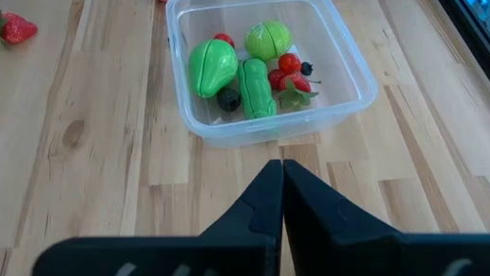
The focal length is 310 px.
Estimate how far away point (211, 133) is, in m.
0.240
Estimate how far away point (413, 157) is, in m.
0.316
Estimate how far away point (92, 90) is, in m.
0.322
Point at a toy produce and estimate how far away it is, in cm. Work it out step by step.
Pixel: (213, 59)
Edges: (213, 40), (213, 95)
Size in pixels = 95 - 40 = 55 px
True size ≈ 5.6 cm
Distance = focal length * true size / size in pixels = 310 * 5.6 / 55 = 31.6 cm
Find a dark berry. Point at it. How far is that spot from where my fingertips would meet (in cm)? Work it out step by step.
Where the fingertips would meet: pixel (285, 173), depth ≈ 10.9 cm
Dark berry: pixel (228, 96), depth ≈ 31.5 cm
Ahead = object depth - fingertip depth = 31.5 - 10.9 = 20.6 cm
Right of the fingertips ≈ -3.9 cm
Down from the fingertips ≈ -4.3 cm
Straight-line distance = sqrt(ahead^2 + right^2 + down^2) = sqrt(20.6^2 + (-3.9)^2 + (-4.3)^2) = 21.4 cm
